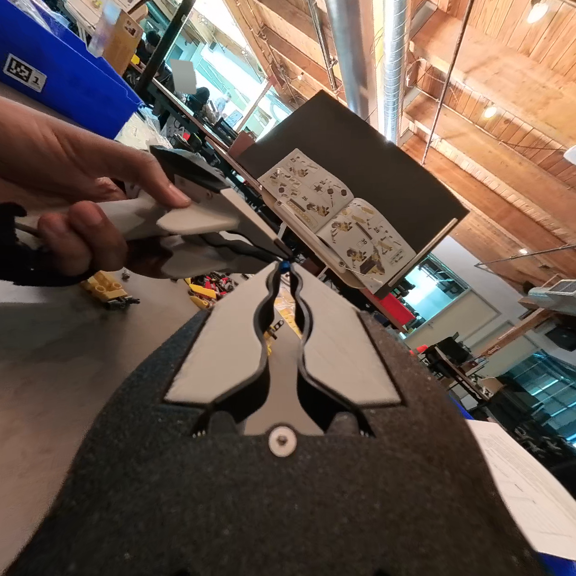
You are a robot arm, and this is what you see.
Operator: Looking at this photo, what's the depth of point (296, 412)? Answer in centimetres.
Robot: Around 28.1 cm
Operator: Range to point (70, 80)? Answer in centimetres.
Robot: Around 39.4 cm
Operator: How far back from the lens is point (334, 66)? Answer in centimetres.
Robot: Around 465.0 cm
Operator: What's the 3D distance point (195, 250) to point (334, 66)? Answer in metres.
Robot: Around 6.239 m
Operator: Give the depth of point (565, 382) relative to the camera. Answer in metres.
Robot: Around 4.931 m
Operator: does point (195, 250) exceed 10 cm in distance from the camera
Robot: Yes
